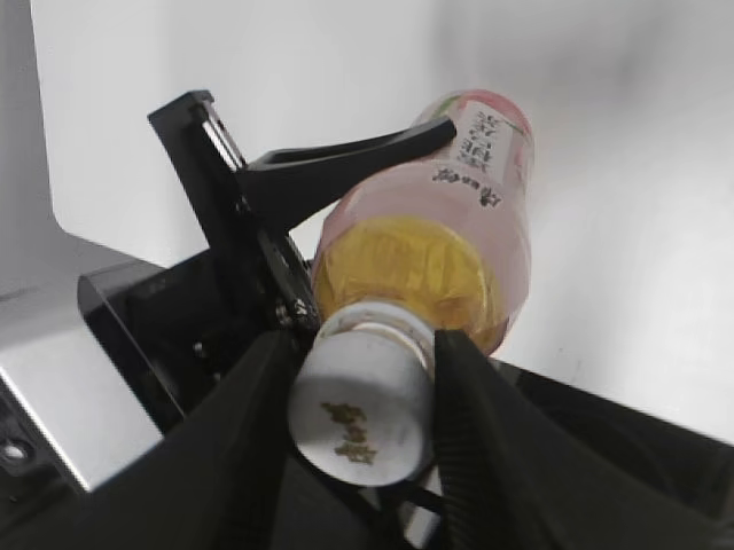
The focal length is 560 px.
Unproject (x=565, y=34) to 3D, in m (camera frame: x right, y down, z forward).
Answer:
(0.108, -0.121, 0.311)

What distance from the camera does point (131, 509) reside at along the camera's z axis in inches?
2.47

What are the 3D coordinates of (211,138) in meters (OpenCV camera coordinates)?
(-0.054, -0.040, 0.194)

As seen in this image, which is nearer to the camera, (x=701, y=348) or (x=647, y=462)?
(x=701, y=348)

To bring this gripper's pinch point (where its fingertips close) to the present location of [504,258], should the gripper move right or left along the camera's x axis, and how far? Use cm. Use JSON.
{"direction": "right", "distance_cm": 3.5}

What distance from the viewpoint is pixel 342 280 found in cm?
14.0

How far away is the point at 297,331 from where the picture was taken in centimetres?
18.6

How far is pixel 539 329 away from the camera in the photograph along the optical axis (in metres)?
0.37

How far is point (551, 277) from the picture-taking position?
353 mm

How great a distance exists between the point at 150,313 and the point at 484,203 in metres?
0.11

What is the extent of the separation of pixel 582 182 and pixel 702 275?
0.08m

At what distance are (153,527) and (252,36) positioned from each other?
428mm

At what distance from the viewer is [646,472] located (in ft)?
1.56

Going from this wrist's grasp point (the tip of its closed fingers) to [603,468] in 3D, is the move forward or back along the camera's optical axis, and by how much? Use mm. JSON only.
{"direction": "back", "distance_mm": 50}

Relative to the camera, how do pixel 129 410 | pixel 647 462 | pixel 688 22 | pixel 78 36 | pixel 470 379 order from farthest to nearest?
pixel 78 36 > pixel 647 462 > pixel 688 22 > pixel 129 410 > pixel 470 379

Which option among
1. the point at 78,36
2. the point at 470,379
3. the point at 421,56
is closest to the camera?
the point at 470,379

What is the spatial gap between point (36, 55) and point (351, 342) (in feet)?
2.18

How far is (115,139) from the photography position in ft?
1.86

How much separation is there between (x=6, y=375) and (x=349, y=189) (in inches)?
4.09

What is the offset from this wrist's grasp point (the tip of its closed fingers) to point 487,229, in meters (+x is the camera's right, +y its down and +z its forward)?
(0.031, -0.032, 0.022)

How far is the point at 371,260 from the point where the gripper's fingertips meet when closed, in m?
0.03

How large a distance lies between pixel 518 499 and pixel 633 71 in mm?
291

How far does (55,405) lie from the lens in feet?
0.41

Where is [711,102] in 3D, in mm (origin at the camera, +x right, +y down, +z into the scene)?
(170, -76, 282)

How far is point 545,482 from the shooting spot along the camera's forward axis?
6.8 centimetres

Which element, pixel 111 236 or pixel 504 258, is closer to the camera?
pixel 504 258
